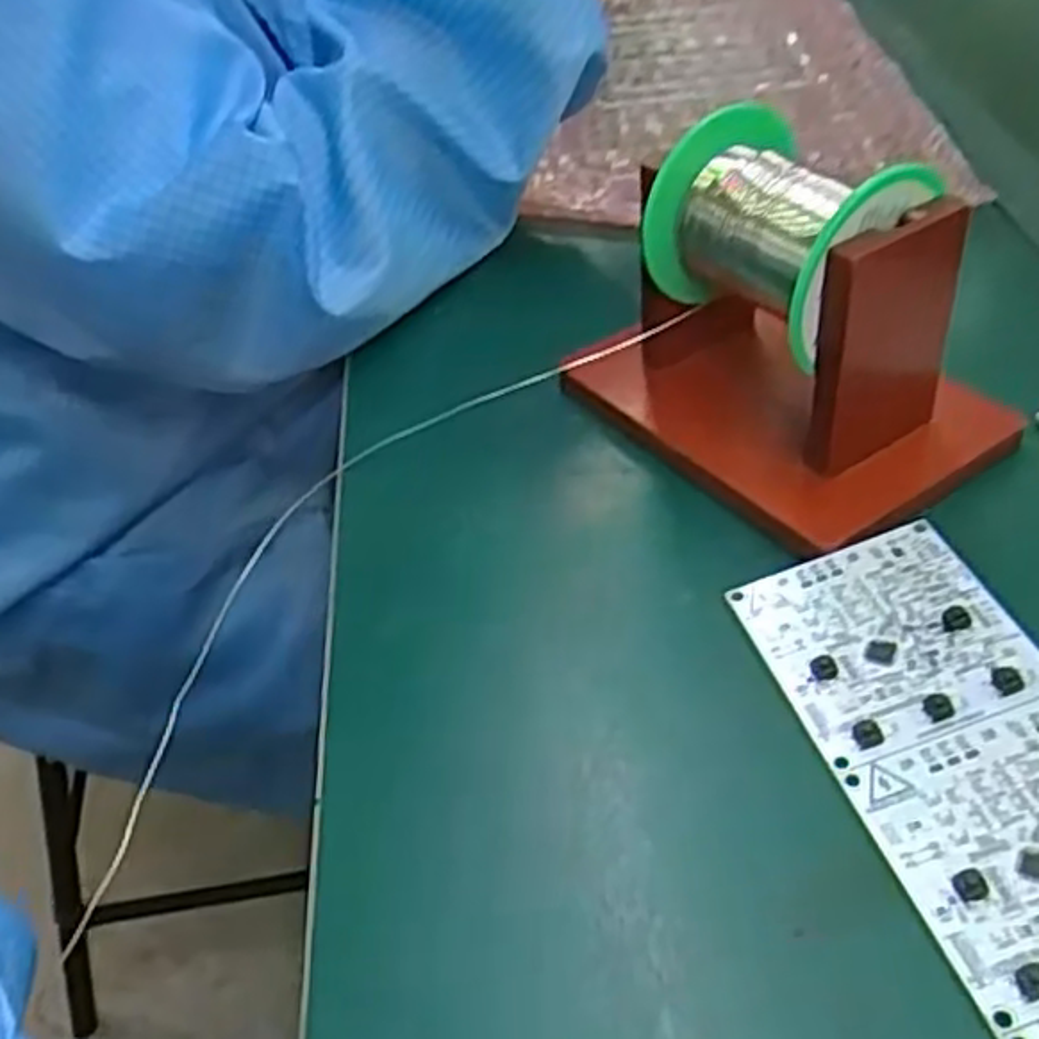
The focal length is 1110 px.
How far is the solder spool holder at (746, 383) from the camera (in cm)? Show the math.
Edge pixels: (565, 390), (968, 206)
True size ≈ 14.9 cm
Size in pixels = √((968 − 565)² + (390 − 206)²) = 443 px
Depth = focal length × true size / size in pixels = 1110 × 14.9 / 443 = 37.3 cm
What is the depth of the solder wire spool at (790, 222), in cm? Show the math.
Edge pixels: (643, 262), (945, 183)
True size ≈ 10.0 cm
Size in pixels = √((945 − 643)² + (262 − 183)²) = 312 px
Depth = focal length × true size / size in pixels = 1110 × 10.0 / 312 = 35.6 cm
